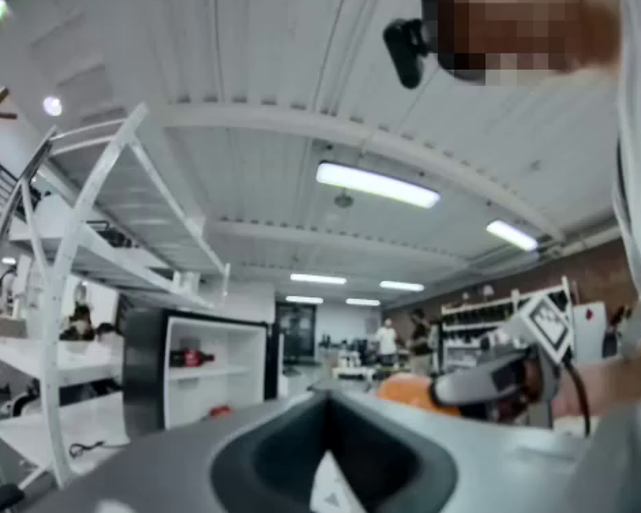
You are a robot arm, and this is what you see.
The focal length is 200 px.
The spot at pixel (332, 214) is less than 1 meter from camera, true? No
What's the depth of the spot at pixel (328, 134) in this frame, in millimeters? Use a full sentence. The camera is separated from the spot at pixel (328, 134) by 1463 millimeters.
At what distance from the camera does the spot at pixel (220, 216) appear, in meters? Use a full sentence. The camera sees the spot at pixel (220, 216) at a depth of 2.720 meters.
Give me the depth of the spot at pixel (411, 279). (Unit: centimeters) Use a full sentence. The range from the camera to the spot at pixel (411, 279) is 436.0 centimeters.
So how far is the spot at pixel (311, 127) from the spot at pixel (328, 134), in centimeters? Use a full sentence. The vector from the spot at pixel (311, 127) to the spot at pixel (328, 134) has a length of 13.0 centimeters.
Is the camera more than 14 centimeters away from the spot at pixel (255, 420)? No
